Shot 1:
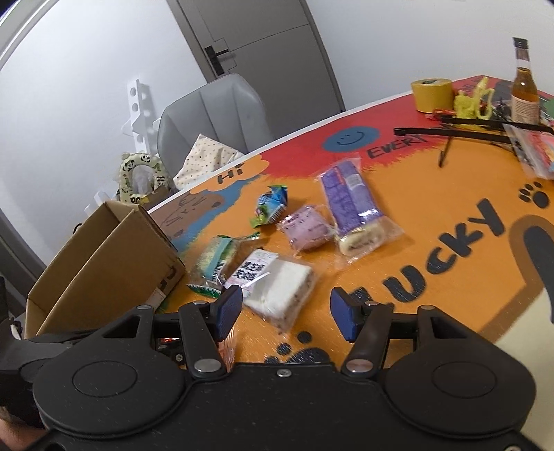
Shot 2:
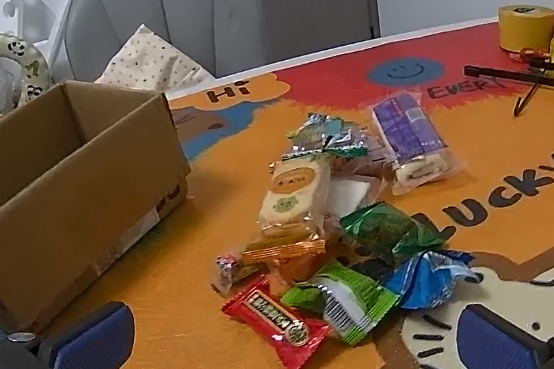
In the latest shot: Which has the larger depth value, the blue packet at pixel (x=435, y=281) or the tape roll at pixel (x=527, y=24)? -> I think the tape roll.
